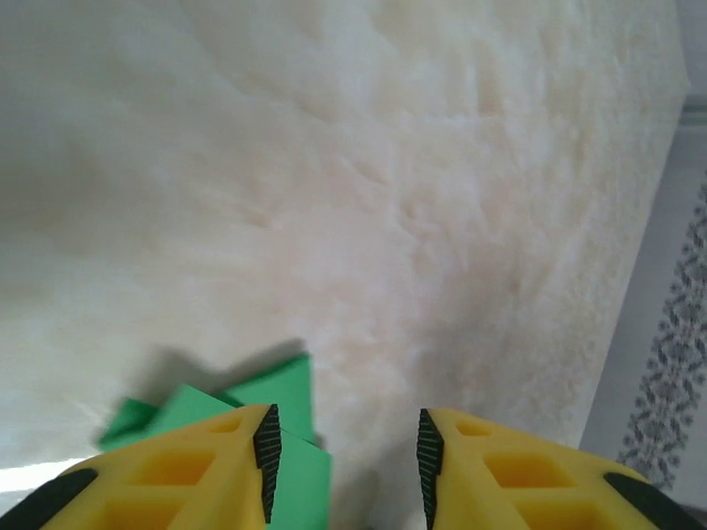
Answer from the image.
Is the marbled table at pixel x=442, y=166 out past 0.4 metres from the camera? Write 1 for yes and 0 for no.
0

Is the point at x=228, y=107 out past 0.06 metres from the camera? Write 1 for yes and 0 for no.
1

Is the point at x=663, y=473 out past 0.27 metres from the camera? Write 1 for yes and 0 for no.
1

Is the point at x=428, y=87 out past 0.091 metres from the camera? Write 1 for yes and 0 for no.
1

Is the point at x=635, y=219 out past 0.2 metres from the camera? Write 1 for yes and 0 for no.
1

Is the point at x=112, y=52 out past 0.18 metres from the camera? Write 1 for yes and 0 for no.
0

